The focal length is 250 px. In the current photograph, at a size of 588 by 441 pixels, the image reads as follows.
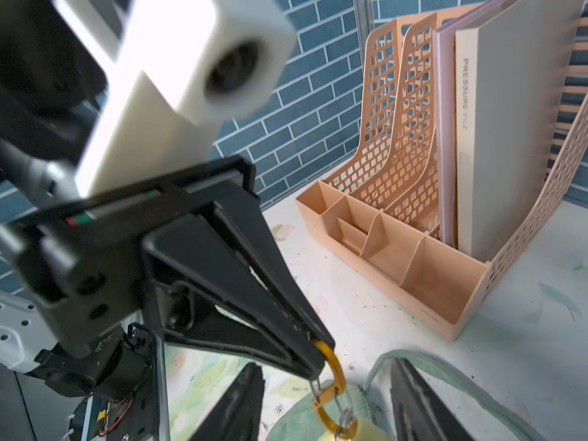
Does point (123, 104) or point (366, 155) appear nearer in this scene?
point (123, 104)

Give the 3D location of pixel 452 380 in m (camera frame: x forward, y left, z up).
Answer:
(0.274, -0.191, -0.180)

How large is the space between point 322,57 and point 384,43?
0.682ft

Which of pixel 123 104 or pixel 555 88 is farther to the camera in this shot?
pixel 555 88

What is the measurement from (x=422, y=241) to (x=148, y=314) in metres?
0.310

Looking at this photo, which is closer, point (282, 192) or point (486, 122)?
point (486, 122)

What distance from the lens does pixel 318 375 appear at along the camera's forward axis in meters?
0.099

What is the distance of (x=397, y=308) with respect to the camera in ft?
1.174

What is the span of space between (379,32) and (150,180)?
48.5 cm

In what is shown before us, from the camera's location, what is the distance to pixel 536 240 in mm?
353

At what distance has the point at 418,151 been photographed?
1.645ft

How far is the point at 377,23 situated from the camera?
600 millimetres

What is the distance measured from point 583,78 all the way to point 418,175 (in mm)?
262

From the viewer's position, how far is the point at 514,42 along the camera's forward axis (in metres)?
0.195

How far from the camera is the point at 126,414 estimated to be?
1.291 feet

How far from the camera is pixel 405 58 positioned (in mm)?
388

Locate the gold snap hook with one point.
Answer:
[330, 360]

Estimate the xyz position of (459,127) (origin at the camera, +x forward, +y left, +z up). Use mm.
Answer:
(213, -151, 79)
